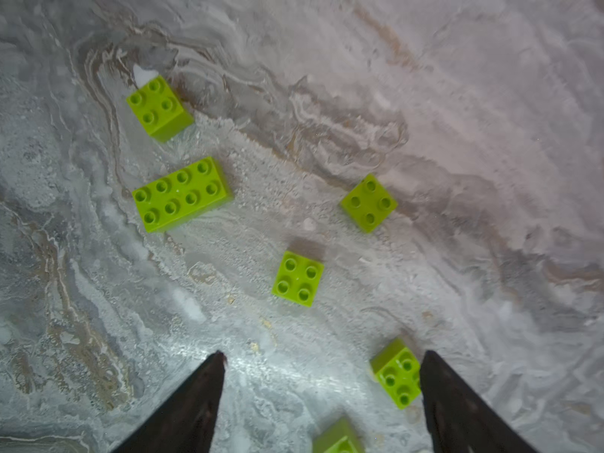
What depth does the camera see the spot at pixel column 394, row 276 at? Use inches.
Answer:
~8 inches.
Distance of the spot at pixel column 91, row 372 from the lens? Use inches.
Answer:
~8 inches.
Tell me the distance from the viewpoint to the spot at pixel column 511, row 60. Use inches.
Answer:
~8 inches.
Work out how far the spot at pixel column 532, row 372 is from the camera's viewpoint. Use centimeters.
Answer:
~20 centimeters.
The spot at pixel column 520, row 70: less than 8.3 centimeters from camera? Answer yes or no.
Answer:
No.
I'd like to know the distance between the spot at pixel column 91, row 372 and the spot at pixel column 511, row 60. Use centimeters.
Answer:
~43 centimeters.
